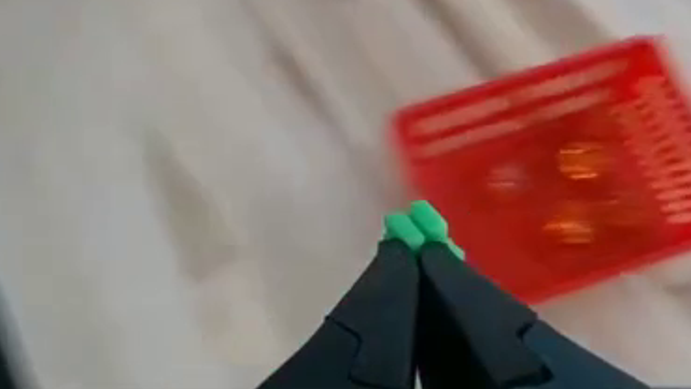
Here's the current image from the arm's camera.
Operator: How far off is point (x=77, y=172) from whoever took this picture in centimetres?
Robot: Around 37.9cm.
Operator: Which of these two is further from the camera: point (x=124, y=172), point (x=686, y=333)?
Robot: Point (x=124, y=172).
Operator: Could you estimate how far point (x=141, y=227) is from the camera in centimetres?
Robot: Around 36.3cm.
Operator: Camera distance of point (x=467, y=281) in centimetres?
Robot: Around 8.6cm.
Operator: distance from camera to point (x=94, y=354) in centimetres?
Robot: Around 34.1cm.
Operator: Length of the straight line joining point (x=467, y=281) and point (x=94, y=354) in centimetres?
Robot: Around 30.8cm.
Operator: Find the depth of point (x=239, y=118). I need it in centimetres.
Robot: Around 38.2cm.
Operator: I want to know how far point (x=239, y=118) is from point (x=77, y=172). I need it in centimetres.
Robot: Around 10.6cm.
